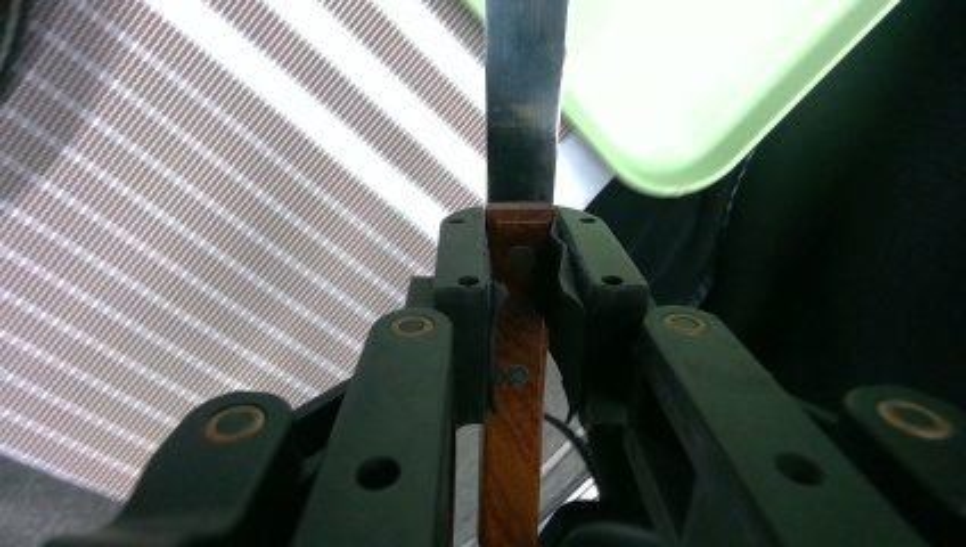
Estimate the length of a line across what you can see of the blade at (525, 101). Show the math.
Physical size ≈ 1.4 cm
Endpoints: (486, 101), (559, 101)
Apparent size = 559 - 486 = 73 px
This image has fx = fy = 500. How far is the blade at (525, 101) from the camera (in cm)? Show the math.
Depth = focal length · physical size / apparent size = 500 · 1.4 / 73 = 9.6 cm
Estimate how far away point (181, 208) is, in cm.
16.0
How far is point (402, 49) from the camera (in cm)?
16.0
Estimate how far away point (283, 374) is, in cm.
18.7
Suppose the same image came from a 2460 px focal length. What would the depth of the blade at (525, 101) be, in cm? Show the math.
Depth = focal length · physical size / apparent size = 2460 · 1.4 / 73 = 47.2 cm
